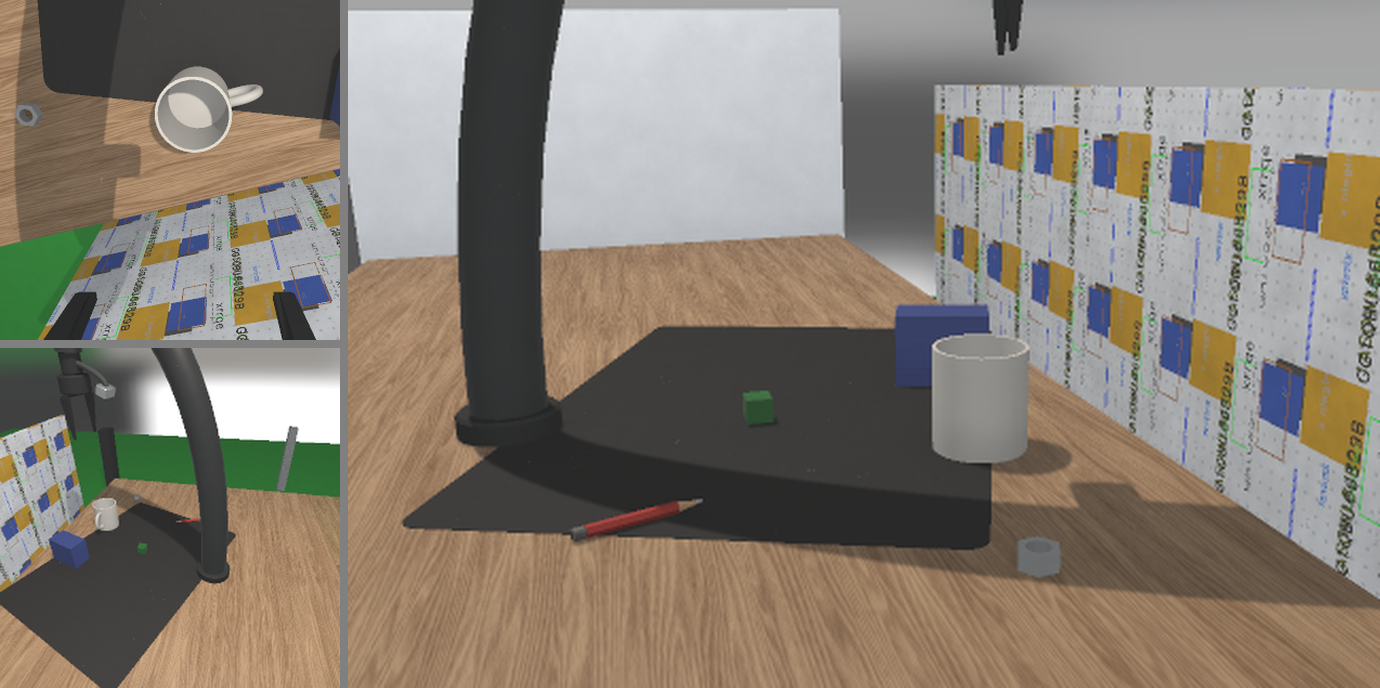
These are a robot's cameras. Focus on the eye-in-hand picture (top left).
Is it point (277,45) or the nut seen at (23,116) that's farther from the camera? the nut seen at (23,116)
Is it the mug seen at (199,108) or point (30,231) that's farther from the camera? point (30,231)
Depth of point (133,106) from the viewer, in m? 0.439 metres
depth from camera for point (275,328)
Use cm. 49.3 centimetres
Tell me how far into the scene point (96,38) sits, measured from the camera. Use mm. 412 millimetres
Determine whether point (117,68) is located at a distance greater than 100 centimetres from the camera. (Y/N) N
